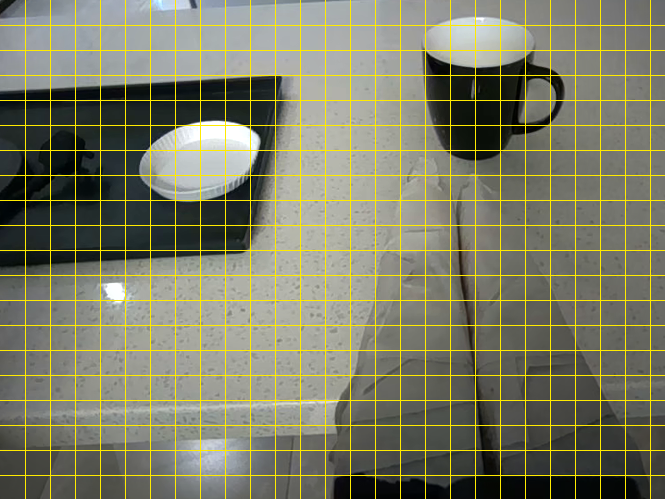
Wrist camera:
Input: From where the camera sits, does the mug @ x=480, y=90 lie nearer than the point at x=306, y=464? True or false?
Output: True.
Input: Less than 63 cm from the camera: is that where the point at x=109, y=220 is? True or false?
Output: True.
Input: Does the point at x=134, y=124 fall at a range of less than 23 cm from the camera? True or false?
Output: False.
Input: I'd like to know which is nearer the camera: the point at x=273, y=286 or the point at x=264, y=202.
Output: The point at x=273, y=286.
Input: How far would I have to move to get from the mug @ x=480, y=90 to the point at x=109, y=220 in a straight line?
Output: 30.4 cm.
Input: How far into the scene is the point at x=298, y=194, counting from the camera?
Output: 46.6 cm.
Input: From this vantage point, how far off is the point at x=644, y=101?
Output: 51.0 cm.
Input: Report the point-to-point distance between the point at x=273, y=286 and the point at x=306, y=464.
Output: 90.1 cm.
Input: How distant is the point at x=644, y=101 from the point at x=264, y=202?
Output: 36.8 cm.
